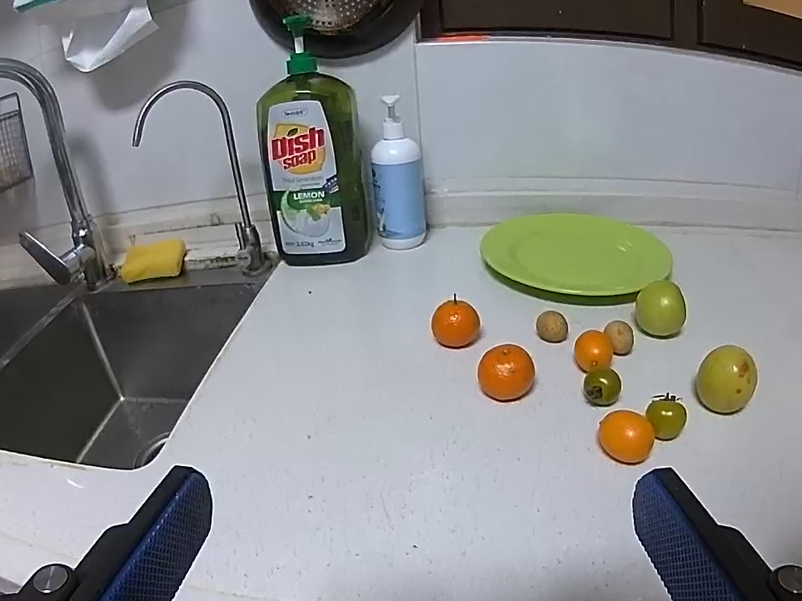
In Hebrew reading order, which of the orange near (504, 366) or the green dish soap bottle near (305, 115) would be read last?
1. the orange
2. the green dish soap bottle
2
A curtain drawn across the picture starting from the left side would cover which first, the green dish soap bottle near (305, 115) or the orange near (504, 366)?
1. the green dish soap bottle
2. the orange
1
If air were blown at the green plate near (560, 254) from the outside inward toward the photo's middle, which way would the green plate near (560, 254) be pushed, left or right?
1. right
2. left
2
